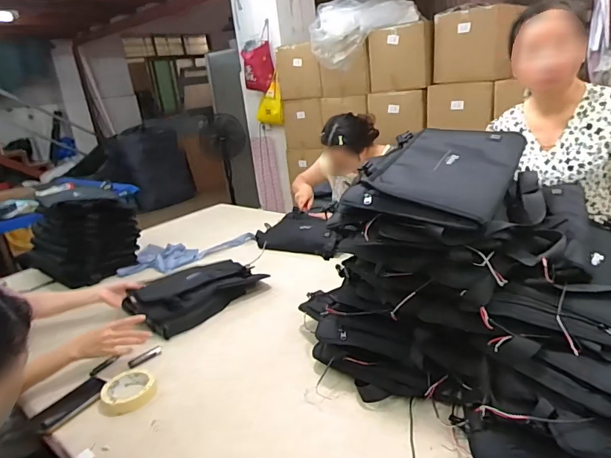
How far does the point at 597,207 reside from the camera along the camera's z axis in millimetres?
1114

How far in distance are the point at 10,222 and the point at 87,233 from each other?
1.060 m

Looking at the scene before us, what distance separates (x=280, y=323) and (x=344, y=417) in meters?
0.325

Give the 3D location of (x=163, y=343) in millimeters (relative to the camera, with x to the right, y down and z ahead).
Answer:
(-323, 261, 968)

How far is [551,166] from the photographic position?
3.629ft

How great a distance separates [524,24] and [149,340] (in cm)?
113.5

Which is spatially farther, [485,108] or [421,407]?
[485,108]

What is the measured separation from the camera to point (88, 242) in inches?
51.19

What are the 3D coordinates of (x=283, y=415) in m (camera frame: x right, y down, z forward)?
(-0.037, 0.314, 0.715)

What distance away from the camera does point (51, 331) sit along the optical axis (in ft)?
3.290

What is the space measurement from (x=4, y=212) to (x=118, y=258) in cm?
107.0

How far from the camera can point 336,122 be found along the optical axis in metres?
1.539

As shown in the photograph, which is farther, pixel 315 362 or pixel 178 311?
pixel 178 311

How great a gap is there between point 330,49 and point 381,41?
0.325 meters

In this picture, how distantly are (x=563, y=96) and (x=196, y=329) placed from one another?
108.1cm

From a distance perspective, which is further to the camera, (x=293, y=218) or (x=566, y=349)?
(x=293, y=218)

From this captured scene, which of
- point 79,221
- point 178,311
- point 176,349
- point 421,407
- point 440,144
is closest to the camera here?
point 421,407

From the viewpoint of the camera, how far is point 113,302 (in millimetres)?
1105

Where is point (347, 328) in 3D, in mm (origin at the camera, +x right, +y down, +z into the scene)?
(81, 193, 830)

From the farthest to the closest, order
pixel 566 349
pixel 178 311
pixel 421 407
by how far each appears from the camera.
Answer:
pixel 178 311
pixel 421 407
pixel 566 349

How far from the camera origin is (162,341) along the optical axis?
972mm

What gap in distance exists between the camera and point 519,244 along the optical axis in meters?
0.718

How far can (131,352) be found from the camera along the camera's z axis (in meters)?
0.931
